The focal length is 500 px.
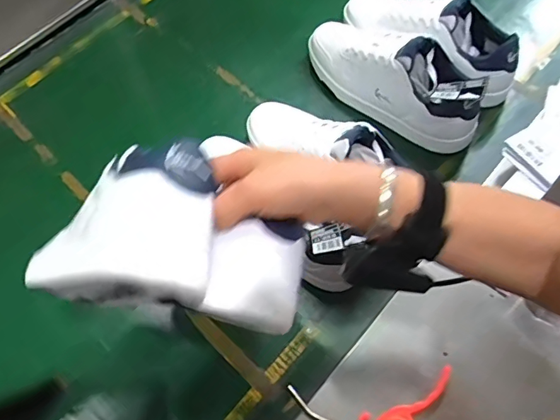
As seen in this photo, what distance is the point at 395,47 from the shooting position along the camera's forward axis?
681 millimetres

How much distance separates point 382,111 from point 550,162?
237mm

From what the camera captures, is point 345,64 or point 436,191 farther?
point 345,64

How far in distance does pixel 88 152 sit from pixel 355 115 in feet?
1.38

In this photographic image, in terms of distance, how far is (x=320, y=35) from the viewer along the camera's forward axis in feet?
2.57

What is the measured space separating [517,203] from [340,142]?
0.840 ft

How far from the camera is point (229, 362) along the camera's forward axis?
60.5cm

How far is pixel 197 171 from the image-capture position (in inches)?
14.11

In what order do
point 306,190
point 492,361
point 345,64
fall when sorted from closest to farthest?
point 306,190 < point 492,361 < point 345,64

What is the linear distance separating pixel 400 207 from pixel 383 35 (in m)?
0.45

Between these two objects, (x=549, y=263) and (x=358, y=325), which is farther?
(x=358, y=325)

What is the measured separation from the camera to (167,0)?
2.943 ft

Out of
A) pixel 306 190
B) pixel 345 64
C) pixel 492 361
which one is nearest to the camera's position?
pixel 306 190

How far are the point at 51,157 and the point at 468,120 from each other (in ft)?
2.02

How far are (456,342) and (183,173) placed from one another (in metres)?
0.43

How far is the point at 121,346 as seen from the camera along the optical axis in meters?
0.62

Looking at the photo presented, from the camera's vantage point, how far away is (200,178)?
361 millimetres

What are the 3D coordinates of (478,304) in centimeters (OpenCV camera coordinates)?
(23.1, 11.0, 58.4)

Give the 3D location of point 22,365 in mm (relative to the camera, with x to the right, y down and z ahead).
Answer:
(-322, 194, 627)

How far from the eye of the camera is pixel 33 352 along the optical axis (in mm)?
632

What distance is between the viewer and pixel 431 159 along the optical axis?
2.508 ft

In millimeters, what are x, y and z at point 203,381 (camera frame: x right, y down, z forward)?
(-91, 203, 596)

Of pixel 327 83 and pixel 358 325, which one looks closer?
pixel 358 325
